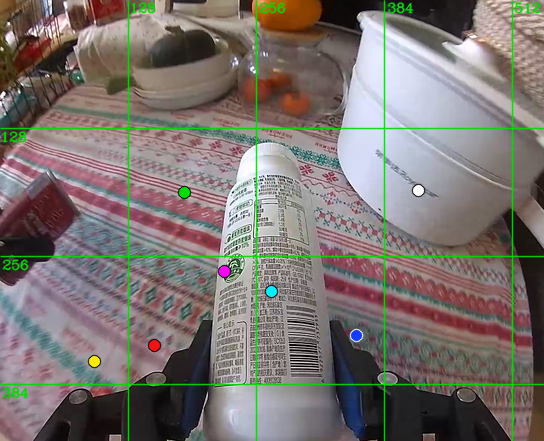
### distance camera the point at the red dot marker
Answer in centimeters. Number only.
18.9

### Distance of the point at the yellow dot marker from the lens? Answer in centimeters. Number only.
17.2

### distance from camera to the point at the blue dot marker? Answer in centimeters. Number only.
20.4

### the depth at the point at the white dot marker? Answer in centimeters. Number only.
20.8

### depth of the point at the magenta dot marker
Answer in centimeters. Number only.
11.1

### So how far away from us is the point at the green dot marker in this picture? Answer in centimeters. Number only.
28.1

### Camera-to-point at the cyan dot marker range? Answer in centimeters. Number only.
9.4

